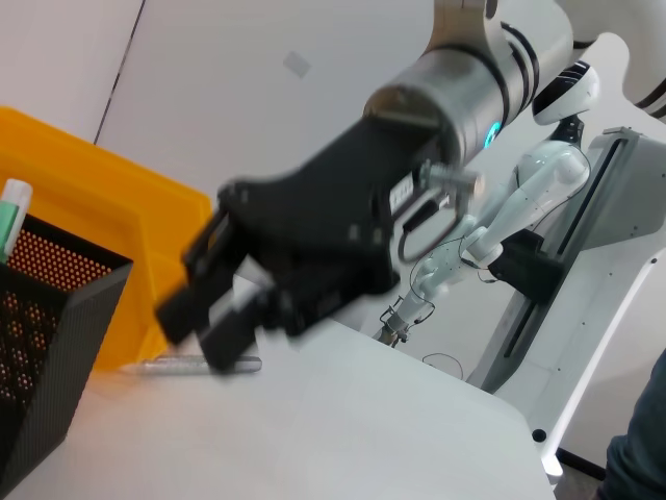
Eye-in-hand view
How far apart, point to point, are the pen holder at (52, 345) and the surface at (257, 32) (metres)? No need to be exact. The pen holder at (52, 345) and the surface at (257, 32) sit about 0.58 m from each other.
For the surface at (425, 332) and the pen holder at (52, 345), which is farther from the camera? Checking the surface at (425, 332) against the pen holder at (52, 345), the farther from the camera turns out to be the surface at (425, 332).
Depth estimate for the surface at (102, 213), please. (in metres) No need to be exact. The photo places the surface at (102, 213) at a depth of 0.38 m.
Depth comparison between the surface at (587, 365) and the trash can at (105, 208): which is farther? Between the surface at (587, 365) and the trash can at (105, 208), the object deeper in the scene is the surface at (587, 365).
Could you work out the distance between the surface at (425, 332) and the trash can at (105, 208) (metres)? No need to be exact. The trash can at (105, 208) lies at a distance from the surface at (425, 332) of about 2.06 m.
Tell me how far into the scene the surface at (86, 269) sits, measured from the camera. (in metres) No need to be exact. The distance between the lens and the surface at (86, 269) is 0.33 m.
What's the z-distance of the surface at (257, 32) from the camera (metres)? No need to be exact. Looking through the camera, the surface at (257, 32) is about 0.75 m away.
